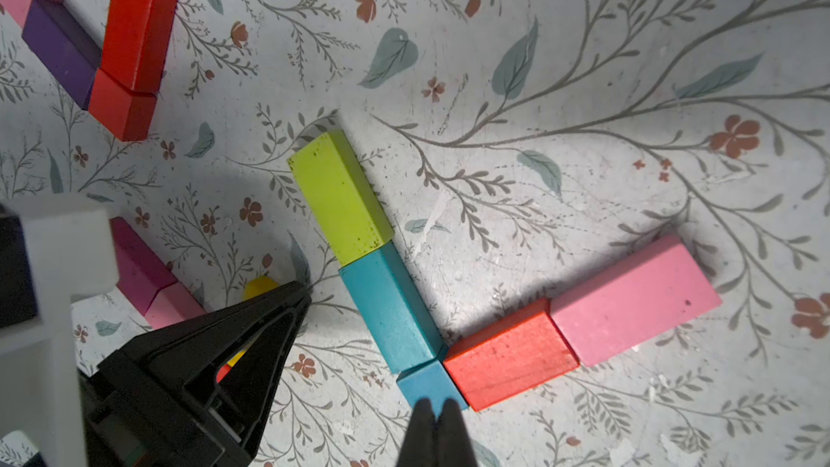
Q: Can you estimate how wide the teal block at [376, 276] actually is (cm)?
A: 3.2
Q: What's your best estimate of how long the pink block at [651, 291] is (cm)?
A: 6.0
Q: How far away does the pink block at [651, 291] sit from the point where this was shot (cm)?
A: 15.6
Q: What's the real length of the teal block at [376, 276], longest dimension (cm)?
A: 6.0
